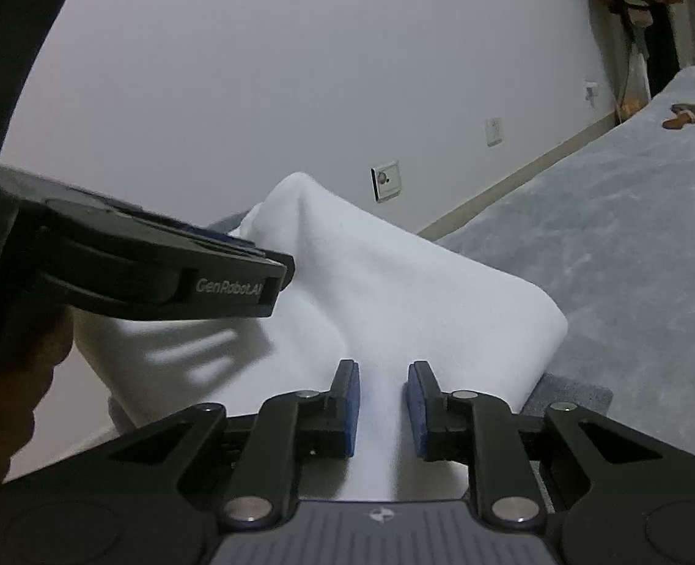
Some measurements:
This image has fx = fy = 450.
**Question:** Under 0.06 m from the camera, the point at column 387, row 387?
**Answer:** Nope

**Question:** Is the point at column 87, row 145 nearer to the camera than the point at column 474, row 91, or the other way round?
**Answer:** point at column 87, row 145

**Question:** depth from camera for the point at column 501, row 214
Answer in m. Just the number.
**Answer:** 0.433

